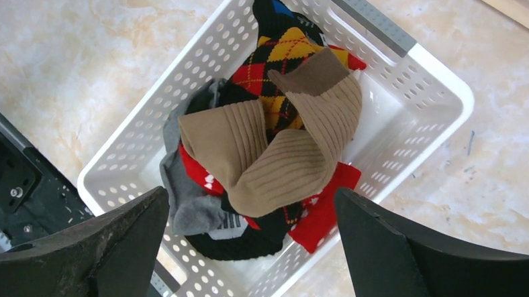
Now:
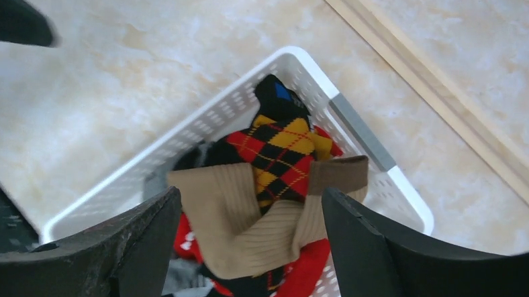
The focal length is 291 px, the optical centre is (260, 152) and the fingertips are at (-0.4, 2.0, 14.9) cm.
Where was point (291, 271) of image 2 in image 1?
[315, 202]
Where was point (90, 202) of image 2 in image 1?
[112, 152]
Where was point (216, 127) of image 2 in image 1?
[223, 63]
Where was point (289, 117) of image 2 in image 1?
[284, 29]
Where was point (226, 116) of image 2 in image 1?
[230, 47]
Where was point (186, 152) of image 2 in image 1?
[198, 93]
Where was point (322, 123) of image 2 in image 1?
[332, 32]
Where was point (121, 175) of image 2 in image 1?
[133, 119]
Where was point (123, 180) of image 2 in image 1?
[139, 125]
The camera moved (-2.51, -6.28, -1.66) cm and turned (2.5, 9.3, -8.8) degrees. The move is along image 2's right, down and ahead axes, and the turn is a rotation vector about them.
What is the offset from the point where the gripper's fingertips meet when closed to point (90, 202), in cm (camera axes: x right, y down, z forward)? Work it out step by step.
Match in image 1: (112, 152)
Lens distortion: small
Corrected for the turn = (112, 152) rotated by (-2.5, -9.3, 8.8) degrees = (48, 136)
Disparity in y = 136 - 202 = -66 px
Pixels from centre = 136 - 152 = -16 px
Depth = (focal length · move down - pixels from centre · move ahead) / disparity = (291 · (-6.28) - (-16) · (-1.66)) / (-66) = (-1827.48 - 26.56) / (-66) = -1854.04 / (-66) = 28.1 cm
Right of the camera ≈ -16.5 cm
Down from the camera ≈ 5.0 cm
From the fingertips = (right, down, depth) - fingertips = (-16.5, 5.0, 28.1) - (-0.4, 2.0, 14.9) = (-16.1, 3.0, 13.2) cm
If I closed now, would that point be between the fingertips? no
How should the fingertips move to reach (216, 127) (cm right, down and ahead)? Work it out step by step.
Match in image 1: (223, 63)
Lens distortion: small
Corrected for the turn = (223, 63) rotated by (-2.5, -9.3, 8.8) degrees = (188, 66)
Disparity in y = 66 - 127 = -61 px
Pixels from centre = 66 - 152 = -86 px
Depth = (focal length · move down - pixels from centre · move ahead) / disparity = (291 · (-6.28) - (-86) · (-1.66)) / (-61) = (-1827.48 - 142.76) / (-61) = -1970.24 / (-61) = 32.3 cm
Right of the camera = (x - centre x) · depth / focal length = (216 - 260) · 32.3 / 291 = -4.9 cm
Down from the camera = (y - centre y) · depth / focal length = (127 - 152) · 32.3 / 291 = -2.8 cm
From the fingertips = (right, down, depth) - fingertips = (-4.9, -2.8, 32.3) - (-0.4, 2.0, 14.9) = (-4.5, -4.8, 17.4) cm
If I closed now, would that point be between the fingertips? no
